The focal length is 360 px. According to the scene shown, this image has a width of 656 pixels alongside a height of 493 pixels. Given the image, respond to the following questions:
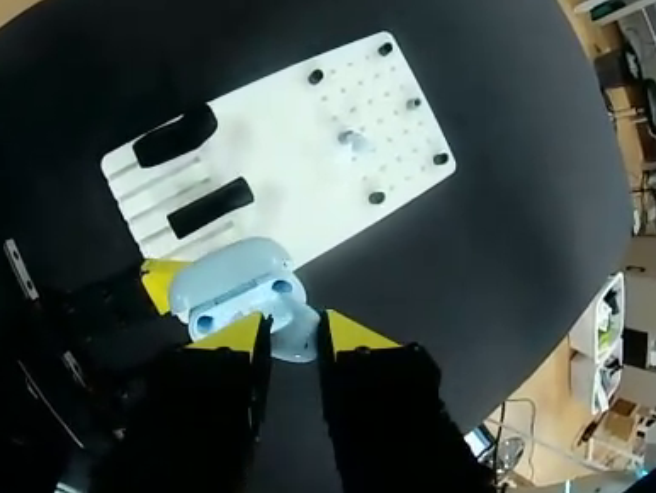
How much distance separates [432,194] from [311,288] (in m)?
0.147

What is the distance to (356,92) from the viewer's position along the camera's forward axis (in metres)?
0.302

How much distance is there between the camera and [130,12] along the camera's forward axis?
23.6cm

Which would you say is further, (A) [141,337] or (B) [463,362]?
(B) [463,362]

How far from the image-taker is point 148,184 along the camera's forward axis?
25.8 centimetres

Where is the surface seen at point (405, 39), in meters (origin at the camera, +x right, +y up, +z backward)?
(0.082, 0.207, -0.317)

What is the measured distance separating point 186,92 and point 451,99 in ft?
0.862

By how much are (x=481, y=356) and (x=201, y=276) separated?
1.218 feet

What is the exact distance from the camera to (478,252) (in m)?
0.368

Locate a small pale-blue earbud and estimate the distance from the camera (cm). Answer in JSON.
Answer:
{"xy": [291, 340], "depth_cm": 10.9}

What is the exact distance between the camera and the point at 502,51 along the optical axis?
1.174ft

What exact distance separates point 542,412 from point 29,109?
207.6 cm

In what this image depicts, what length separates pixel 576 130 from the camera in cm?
41.4

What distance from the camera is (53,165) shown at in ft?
0.772

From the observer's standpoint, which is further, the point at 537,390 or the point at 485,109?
the point at 537,390

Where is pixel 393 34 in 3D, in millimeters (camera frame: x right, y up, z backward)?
(69, 210, -312)

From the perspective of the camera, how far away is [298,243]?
0.302m

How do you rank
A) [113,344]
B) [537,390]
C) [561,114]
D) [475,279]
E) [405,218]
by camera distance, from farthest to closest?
[537,390]
[561,114]
[475,279]
[405,218]
[113,344]
